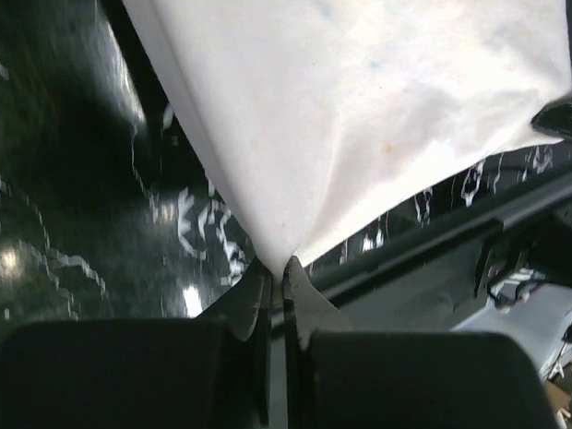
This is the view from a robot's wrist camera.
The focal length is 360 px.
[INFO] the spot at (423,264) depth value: 315 mm
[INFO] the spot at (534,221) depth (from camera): 389 mm
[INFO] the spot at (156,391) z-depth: 33 mm
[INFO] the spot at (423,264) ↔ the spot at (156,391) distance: 312 mm
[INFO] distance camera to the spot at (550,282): 385 mm
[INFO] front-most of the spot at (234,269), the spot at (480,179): the spot at (234,269)
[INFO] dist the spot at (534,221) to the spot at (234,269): 352 mm
